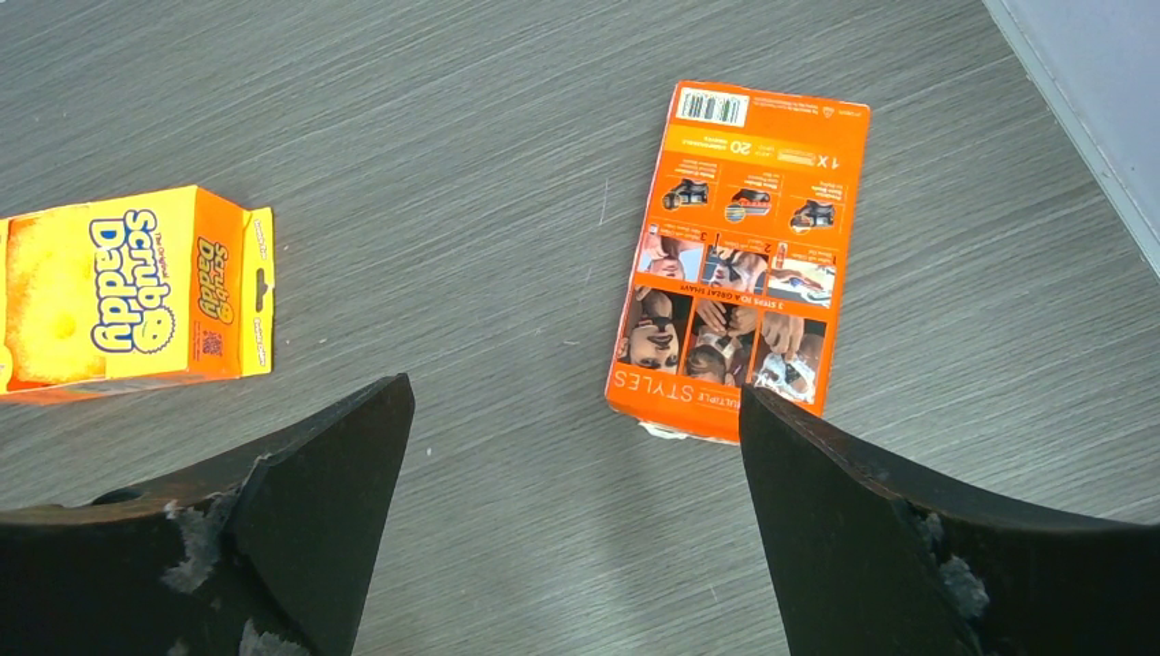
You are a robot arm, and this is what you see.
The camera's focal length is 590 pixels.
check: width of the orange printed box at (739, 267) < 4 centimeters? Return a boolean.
false
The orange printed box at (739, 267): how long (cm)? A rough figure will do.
18 centimeters
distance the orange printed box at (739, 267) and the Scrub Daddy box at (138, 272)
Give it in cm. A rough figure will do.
32 centimeters
